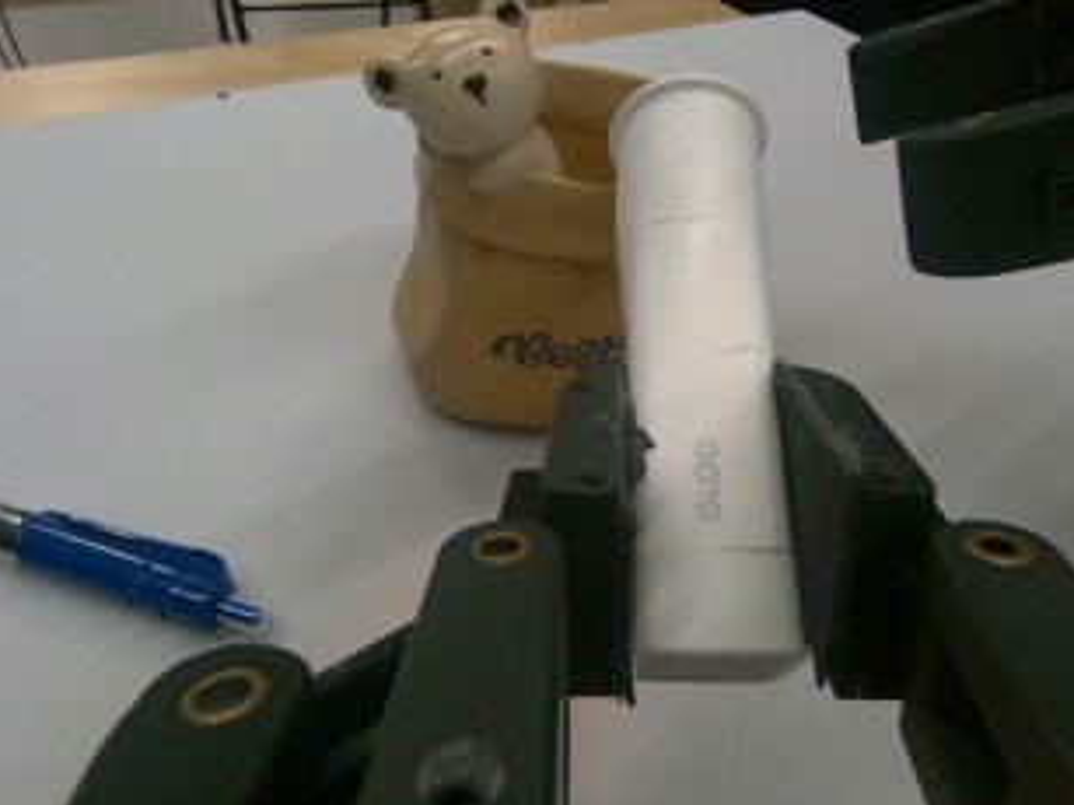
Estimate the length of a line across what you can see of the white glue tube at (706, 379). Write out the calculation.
Real span: about 1.7 cm
Edges: (630, 383), (769, 377)
Span in the image = sqrt((769 - 630)^2 + (383 - 377)^2) = 139 px
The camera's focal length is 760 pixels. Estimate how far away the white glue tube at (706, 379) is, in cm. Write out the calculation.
Distance = focal length * real span / span in the image = 760 * 1.7 / 139 = 9.3 cm
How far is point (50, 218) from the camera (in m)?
0.25
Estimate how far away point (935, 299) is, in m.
0.29
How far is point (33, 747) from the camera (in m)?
0.14
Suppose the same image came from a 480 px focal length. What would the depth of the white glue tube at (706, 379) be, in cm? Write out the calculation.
Distance = focal length * real span / span in the image = 480 * 1.7 / 139 = 5.9 cm
